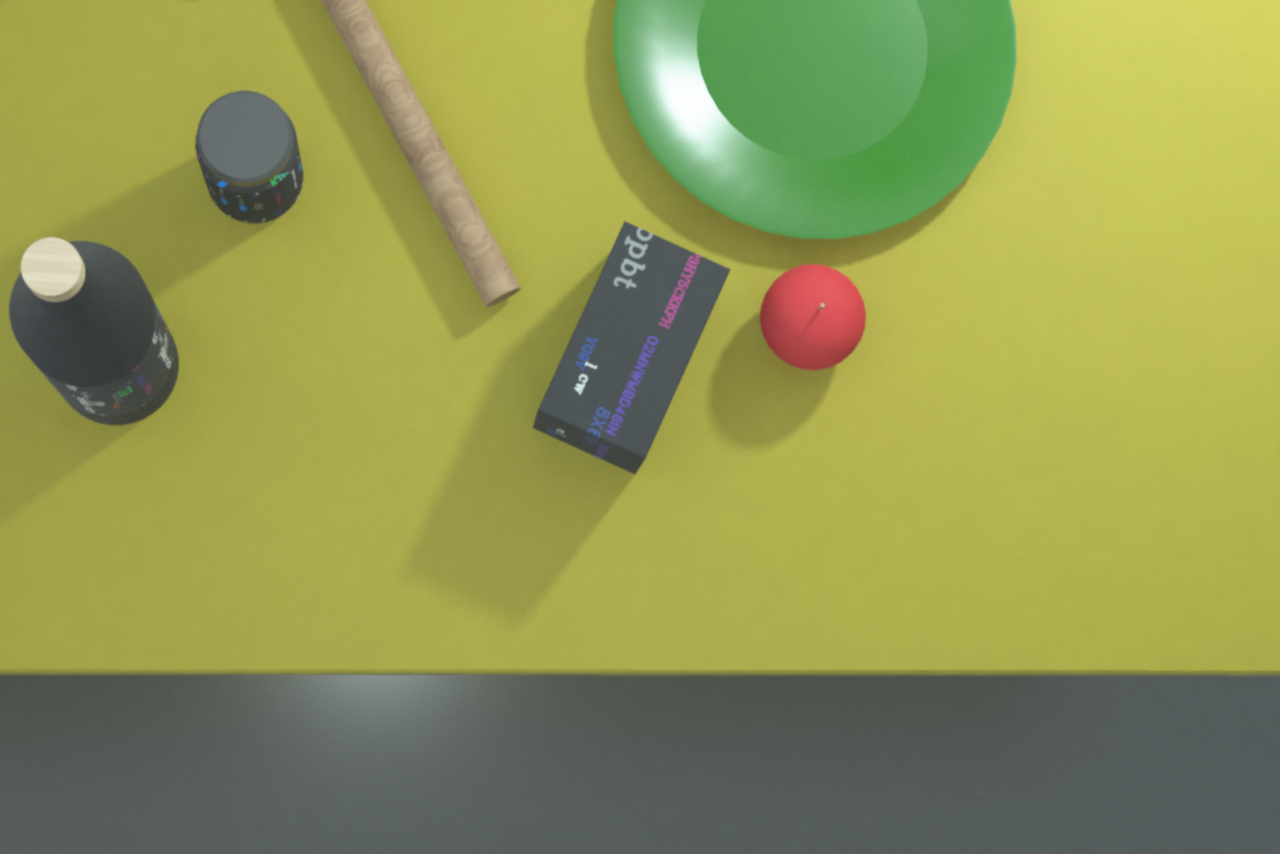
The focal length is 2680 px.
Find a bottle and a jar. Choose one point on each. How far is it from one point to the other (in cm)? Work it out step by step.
Bottle: pixel (93, 330), depth: about 143.3 cm
Jar: pixel (249, 157), depth: about 157.0 cm
Gap across the image: about 12.4 cm
Depth gap = 157.0 - 143.3 = 13.7 cm
Total distance = sqrt(gap across the image^2 + depth gap^2) = sqrt(12.4^2 + 13.7^2) = 18.5 cm
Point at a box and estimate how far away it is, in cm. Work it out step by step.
Pixel: (630, 348)
Edge pixels: (584, 450), (677, 245)
Apparent span = sqrt((677 - 584)^2 + (450 - 245)^2) = 225 px
Real span: about 13.7 cm
Depth = focal length * real span / apparent span = 2680 * 13.7 / 225 = 163.2 cm
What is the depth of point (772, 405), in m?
1.684
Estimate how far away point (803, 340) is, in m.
1.636
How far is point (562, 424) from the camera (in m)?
1.606
